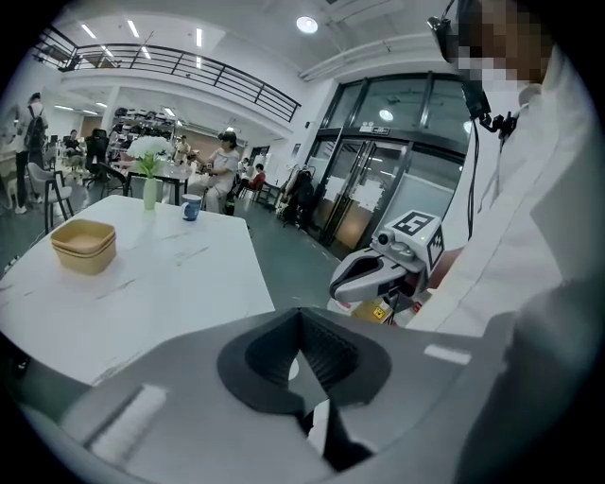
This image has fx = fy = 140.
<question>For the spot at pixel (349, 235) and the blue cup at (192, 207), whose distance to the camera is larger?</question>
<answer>As for the spot at pixel (349, 235) and the blue cup at (192, 207), the farther away is the spot at pixel (349, 235).</answer>
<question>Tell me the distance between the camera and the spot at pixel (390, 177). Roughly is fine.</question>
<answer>The spot at pixel (390, 177) appears at a camera distance of 2.17 m.</answer>
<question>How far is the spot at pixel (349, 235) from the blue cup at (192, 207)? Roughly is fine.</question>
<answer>The spot at pixel (349, 235) and the blue cup at (192, 207) sit about 2.71 m from each other.</answer>
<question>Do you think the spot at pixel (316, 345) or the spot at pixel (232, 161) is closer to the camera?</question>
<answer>Looking at the spot at pixel (316, 345) and the spot at pixel (232, 161), the camera sits closer to the spot at pixel (316, 345).</answer>
